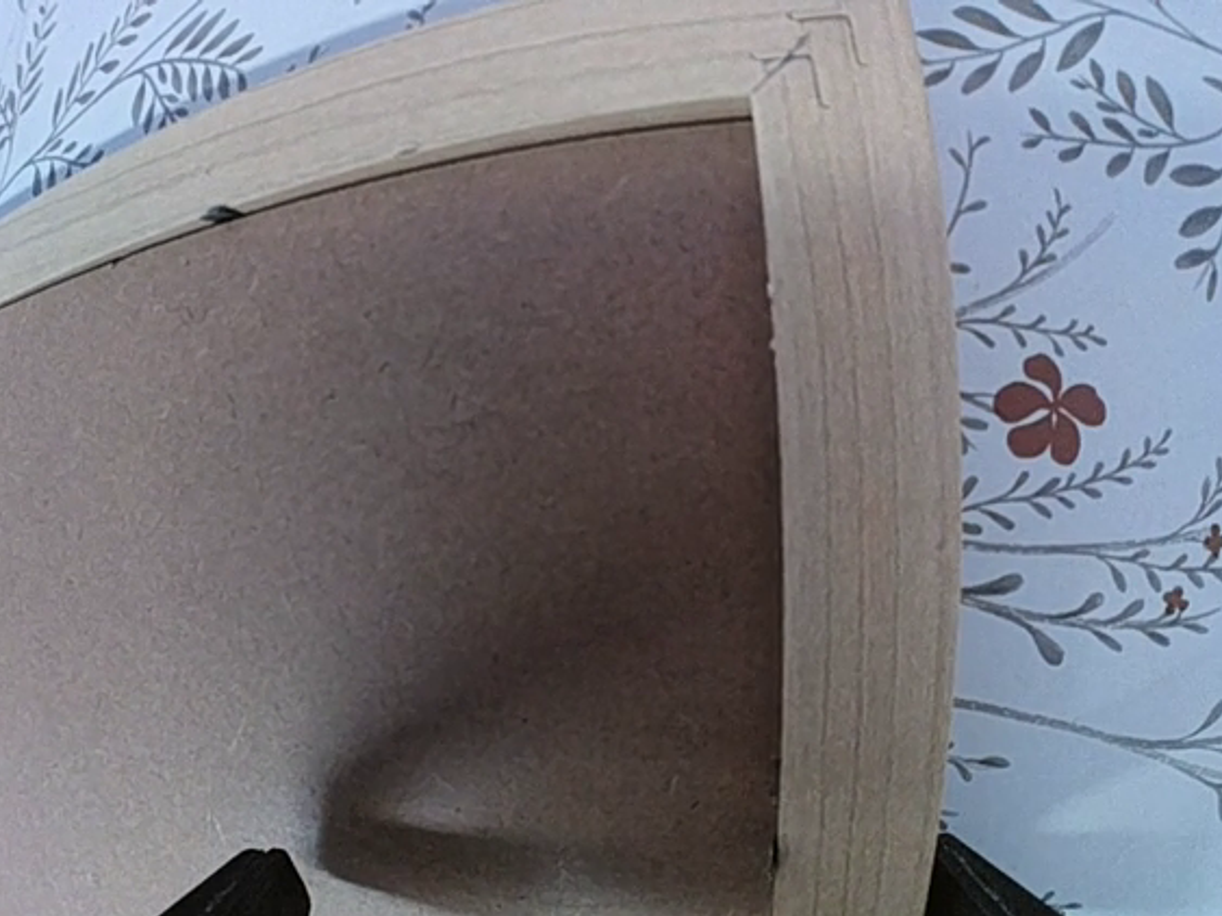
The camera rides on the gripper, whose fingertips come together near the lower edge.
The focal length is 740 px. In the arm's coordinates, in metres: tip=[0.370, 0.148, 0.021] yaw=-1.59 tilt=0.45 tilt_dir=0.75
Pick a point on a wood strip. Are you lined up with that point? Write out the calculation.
Wood strip: pixel (849, 179)
Spot straight below the gripper: (605, 877)
Offset right in the picture ≈ 0.032 m
Offset up in the picture ≈ 0.093 m
Picture right, in the arm's axes = (cos(yaw), sin(yaw)) = (cos(-1.59), sin(-1.59)) = (-0.019, -1.000)
Picture up, in the arm's axes = (-sin(yaw), cos(yaw)) = (1.000, -0.019)
Move = offset right × picture right + offset up × picture up = 0.032 × (-0.019, -1.000) + 0.093 × (1.000, -0.019) = (0.092, -0.034) m
Goal = tip + move = (0.370, 0.148) + (0.092, -0.034) = (0.462, 0.114) m
Length of the move = √(0.092² + (-0.034)²) = 0.098 m
Lined up (within 0.02 m)? 0.098 ≥ 0.02, so no
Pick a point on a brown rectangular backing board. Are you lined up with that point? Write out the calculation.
Brown rectangular backing board: pixel (337, 530)
Spot straight below the gripper: (605, 877)
Offset right in the picture ≈ -0.039 m
Offset up in the picture ≈ 0.050 m
Picture right, in the arm's axes = (cos(yaw), sin(yaw)) = (cos(-1.59), sin(-1.59)) = (-0.019, -1.000)
Picture up, in the arm's axes = (-sin(yaw), cos(yaw)) = (1.000, -0.019)
Move = offset right × picture right + offset up × picture up = -0.039 × (-0.019, -1.000) + 0.050 × (1.000, -0.019) = (0.051, 0.038) m
Goal = tip + move = (0.370, 0.148) + (0.051, 0.038) = (0.421, 0.186) m
Length of the move = √(0.051² + 0.038²) = 0.064 m
Lined up (within 0.02 m)? 0.064 ≥ 0.02, so no
